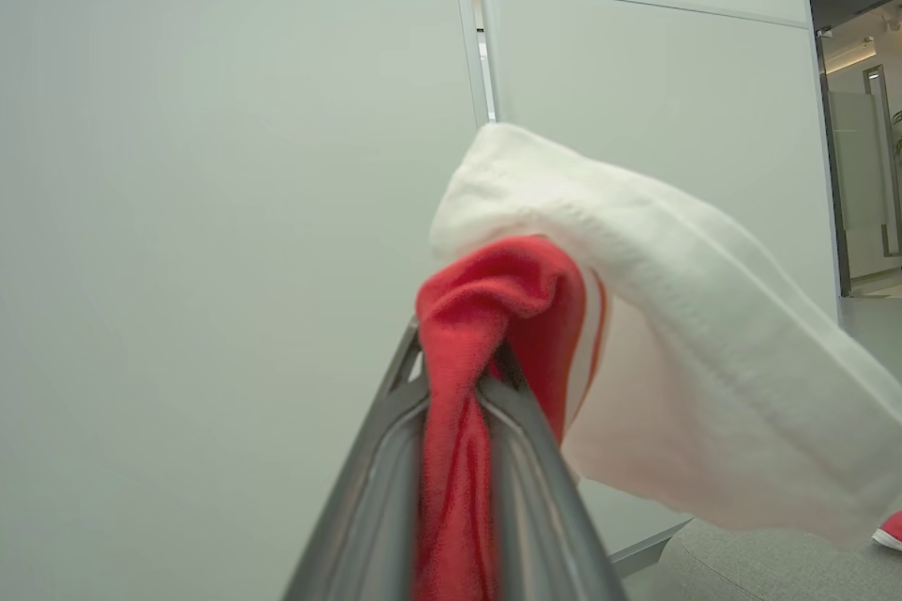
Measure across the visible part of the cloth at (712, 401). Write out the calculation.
Actual span: about 11.3 cm
Opposite edges: (466, 157), (851, 540)
Span in the image = sqrt((851 - 466)^2 + (540 - 157)^2) = 543 px
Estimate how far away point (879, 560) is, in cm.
43.2
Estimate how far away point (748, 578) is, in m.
0.480
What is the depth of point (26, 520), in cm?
57.4
